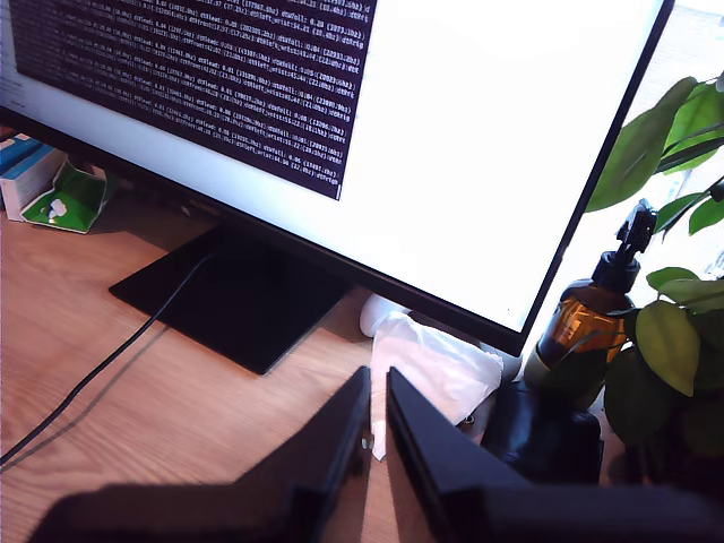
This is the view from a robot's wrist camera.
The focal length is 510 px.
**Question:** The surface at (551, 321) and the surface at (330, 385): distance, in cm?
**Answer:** 20.2

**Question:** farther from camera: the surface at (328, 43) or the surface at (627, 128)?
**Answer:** surface at (328, 43)

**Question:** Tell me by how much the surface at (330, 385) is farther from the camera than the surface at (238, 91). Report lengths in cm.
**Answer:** 7.3

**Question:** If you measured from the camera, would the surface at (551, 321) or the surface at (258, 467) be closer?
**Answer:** surface at (258, 467)

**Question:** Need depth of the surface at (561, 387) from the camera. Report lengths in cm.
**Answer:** 44.2

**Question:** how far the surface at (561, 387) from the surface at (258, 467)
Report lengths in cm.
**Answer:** 40.8

